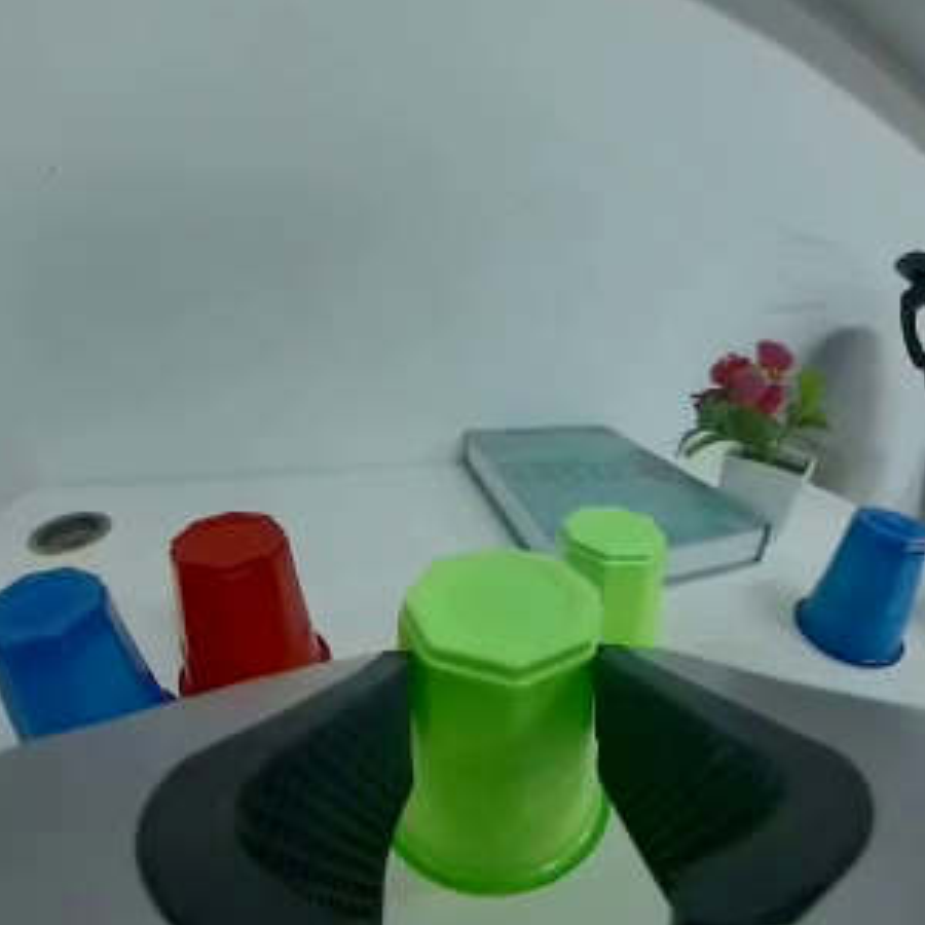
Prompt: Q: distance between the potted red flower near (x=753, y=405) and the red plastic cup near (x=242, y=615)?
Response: Roughly 35 centimetres.

